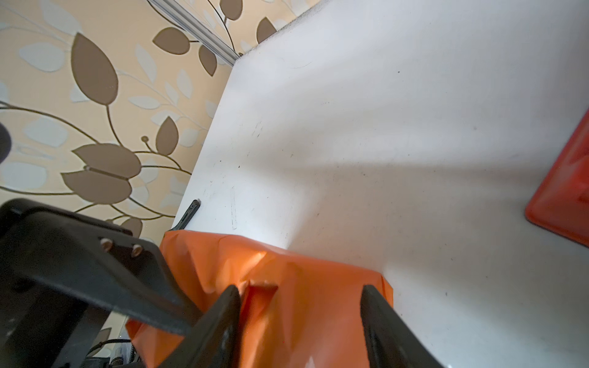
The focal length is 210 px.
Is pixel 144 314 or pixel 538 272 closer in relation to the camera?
pixel 144 314

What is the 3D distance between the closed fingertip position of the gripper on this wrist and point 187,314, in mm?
57

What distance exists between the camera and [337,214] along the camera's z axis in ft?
0.749

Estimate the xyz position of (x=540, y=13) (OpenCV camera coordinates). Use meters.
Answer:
(0.186, -0.122, 0.160)

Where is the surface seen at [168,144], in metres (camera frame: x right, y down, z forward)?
(-0.417, -0.102, 0.643)

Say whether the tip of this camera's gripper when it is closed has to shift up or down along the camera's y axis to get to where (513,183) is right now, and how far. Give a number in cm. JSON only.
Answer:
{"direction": "up", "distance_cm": 4.8}

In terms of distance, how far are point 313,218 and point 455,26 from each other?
0.237 m

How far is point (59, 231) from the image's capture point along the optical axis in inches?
4.01

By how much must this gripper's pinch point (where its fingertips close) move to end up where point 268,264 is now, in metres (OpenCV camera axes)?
(-0.014, -0.013, 0.003)

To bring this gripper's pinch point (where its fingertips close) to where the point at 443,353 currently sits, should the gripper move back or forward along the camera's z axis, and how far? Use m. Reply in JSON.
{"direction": "forward", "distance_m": 0.044}

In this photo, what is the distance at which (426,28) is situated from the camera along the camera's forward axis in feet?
0.742

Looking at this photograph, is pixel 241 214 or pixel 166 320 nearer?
pixel 166 320

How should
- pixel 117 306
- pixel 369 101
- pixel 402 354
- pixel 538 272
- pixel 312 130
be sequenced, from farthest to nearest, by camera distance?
pixel 312 130, pixel 369 101, pixel 538 272, pixel 117 306, pixel 402 354

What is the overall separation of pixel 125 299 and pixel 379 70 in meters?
0.295

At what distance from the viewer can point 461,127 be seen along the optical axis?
0.565ft

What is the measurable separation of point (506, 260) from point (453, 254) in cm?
2.8

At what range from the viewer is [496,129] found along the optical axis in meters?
0.155

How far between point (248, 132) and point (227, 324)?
16.17 inches

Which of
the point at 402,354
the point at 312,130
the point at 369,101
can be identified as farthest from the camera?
the point at 312,130

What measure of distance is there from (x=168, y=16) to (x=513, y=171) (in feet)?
2.768

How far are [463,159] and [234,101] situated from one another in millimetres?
553

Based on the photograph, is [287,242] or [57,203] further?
[57,203]

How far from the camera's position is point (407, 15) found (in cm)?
25.1

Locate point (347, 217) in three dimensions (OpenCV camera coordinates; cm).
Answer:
(4.9, 3.8, 21.9)

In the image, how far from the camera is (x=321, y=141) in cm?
28.3

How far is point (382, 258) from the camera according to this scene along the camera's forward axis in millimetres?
183

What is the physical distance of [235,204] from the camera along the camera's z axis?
38.8 cm
